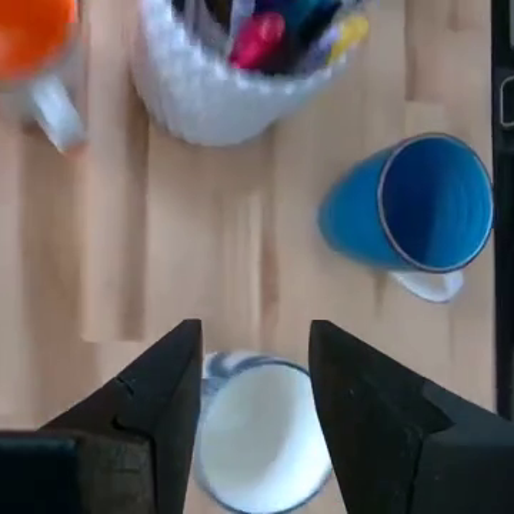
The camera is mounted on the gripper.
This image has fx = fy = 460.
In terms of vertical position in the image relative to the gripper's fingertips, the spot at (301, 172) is further up.
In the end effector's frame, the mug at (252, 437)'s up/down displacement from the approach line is 11.6 cm down.
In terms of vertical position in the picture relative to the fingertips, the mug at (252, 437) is further down.
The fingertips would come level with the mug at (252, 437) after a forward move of 10.2 cm.
